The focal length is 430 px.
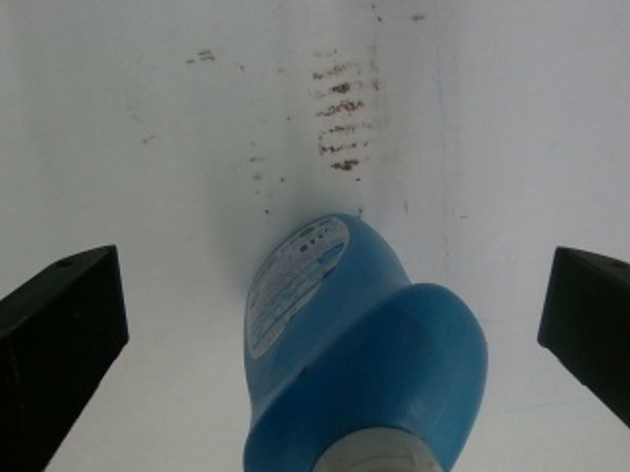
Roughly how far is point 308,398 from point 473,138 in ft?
0.703

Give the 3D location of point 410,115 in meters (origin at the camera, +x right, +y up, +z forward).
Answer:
(0.058, 0.074, 0.265)

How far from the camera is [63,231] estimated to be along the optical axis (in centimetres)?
25.0

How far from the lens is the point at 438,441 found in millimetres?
118

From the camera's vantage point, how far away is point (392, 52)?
10.07 inches

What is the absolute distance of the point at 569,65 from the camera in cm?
27.2

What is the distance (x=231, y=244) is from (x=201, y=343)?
0.069 m

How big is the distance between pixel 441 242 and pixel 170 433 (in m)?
0.224

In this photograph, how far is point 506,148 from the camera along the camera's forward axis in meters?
0.277

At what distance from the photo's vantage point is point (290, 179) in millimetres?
263

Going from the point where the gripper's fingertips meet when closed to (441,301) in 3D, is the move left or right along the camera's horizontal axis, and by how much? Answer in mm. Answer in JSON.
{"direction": "right", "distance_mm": 35}

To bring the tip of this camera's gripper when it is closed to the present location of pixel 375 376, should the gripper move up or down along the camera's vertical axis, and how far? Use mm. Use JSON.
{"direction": "down", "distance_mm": 31}

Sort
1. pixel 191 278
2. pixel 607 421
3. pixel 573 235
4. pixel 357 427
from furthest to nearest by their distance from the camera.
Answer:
pixel 607 421 → pixel 573 235 → pixel 191 278 → pixel 357 427

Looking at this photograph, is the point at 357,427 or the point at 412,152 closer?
the point at 357,427

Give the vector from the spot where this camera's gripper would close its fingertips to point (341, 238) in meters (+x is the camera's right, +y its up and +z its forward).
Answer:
(0.011, 0.005, 0.107)

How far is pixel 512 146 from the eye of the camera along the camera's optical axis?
27.7 cm

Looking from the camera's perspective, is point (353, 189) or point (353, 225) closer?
point (353, 225)

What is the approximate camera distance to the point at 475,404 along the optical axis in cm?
13.0

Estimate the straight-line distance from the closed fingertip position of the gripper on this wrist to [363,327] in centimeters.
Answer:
2.4

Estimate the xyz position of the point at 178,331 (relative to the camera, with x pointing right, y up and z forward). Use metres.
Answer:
(-0.089, -0.062, 0.273)

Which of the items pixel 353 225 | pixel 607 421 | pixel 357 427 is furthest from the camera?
pixel 607 421

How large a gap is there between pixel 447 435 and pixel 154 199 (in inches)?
8.06

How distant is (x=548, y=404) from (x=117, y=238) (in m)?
0.323

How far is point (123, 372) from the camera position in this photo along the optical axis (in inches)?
10.75

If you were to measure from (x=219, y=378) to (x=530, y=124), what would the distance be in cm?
25.9

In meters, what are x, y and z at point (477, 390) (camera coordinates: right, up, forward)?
(0.048, -0.046, 0.131)
